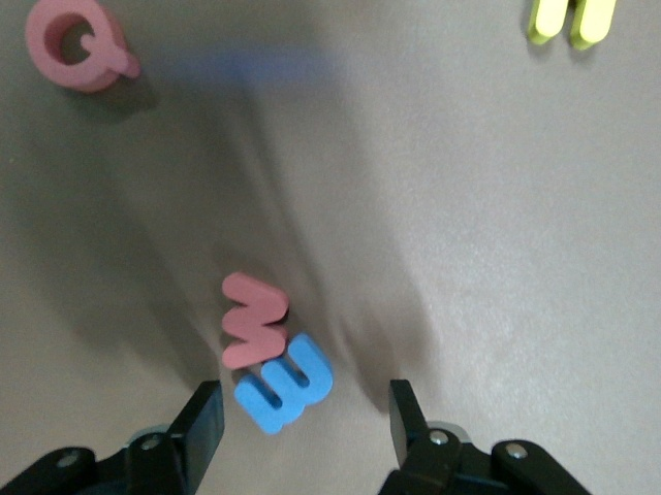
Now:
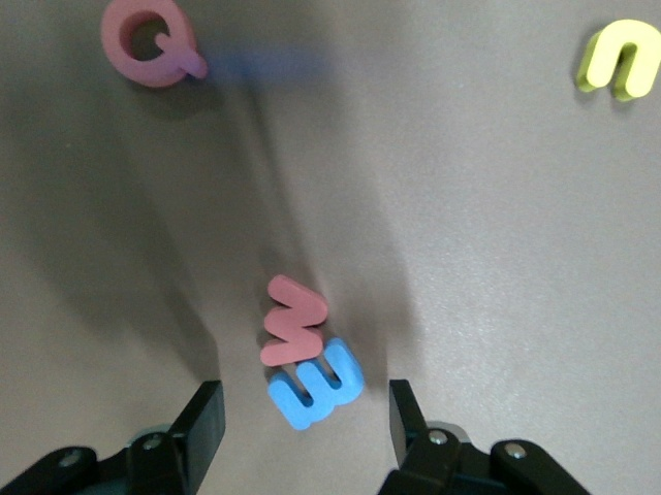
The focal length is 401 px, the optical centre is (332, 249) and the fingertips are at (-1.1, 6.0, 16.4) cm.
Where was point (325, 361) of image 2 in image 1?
[290, 359]
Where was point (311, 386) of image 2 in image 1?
[278, 386]
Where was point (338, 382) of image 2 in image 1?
[305, 380]
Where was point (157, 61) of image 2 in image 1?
[85, 64]
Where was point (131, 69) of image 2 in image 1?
[60, 75]
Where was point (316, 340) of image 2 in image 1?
[278, 338]
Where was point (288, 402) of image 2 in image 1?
[257, 405]
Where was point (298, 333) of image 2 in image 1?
[258, 332]
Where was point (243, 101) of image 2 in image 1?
[183, 96]
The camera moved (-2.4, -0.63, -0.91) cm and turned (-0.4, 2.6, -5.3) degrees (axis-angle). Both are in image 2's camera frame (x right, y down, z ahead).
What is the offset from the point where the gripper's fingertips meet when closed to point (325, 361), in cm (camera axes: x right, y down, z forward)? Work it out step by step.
Same point in image 1: (290, 359)
Lens distortion: small
Without the rotation = (290, 359) rotated by (0.4, -2.6, 5.3) degrees = (262, 351)
Parallax in x = 262 - 325 = -63 px
Pixels from centre = 262 - 332 = -70 px
Depth = (focal length * move right - pixels from centre * move ahead) / parallax = (401 * (-2.4) - (-70) * (-0.91)) / (-63) = (-962.4 - 63.7) / (-63) = -1026.1 / (-63) = 16.3 cm
Right of the camera = (x - centre x) * depth / focal length = (325 - 332) * 16.3 / 401 = -0.3 cm
Down from the camera = (y - centre y) * depth / focal length = (361 - 249) * 16.3 / 401 = 4.6 cm
Offset = (right, down, depth) - fingertips = (-0.3, 4.6, 16.3) - (-1.1, 6.0, 16.4) = (0.8, -1.4, -0.1) cm
Would the fingertips close on that exact spot? maybe
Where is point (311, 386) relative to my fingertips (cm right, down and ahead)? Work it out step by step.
Same point in image 1: (278, 386)
Lens distortion: small
Without the rotation = (278, 386) rotated by (0.4, -2.6, 5.3) degrees = (247, 378)
Parallax in x = 247 - 311 = -64 px
Pixels from centre = 247 - 332 = -85 px
Depth = (focal length * move right - pixels from centre * move ahead) / parallax = (401 * (-2.4) - (-85) * (-0.91)) / (-64) = (-962.4 - 77.35) / (-64) = -1039.75 / (-64) = 16.2 cm
Right of the camera = (x - centre x) * depth / focal length = (311 - 332) * 16.2 / 401 = -0.8 cm
Down from the camera = (y - centre y) * depth / focal length = (386 - 249) * 16.2 / 401 = 5.5 cm
Offset = (right, down, depth) - fingertips = (-0.8, 5.5, 16.2) - (-1.1, 6.0, 16.4) = (0.3, -0.5, -0.2) cm
Would the fingertips close on that exact spot? yes
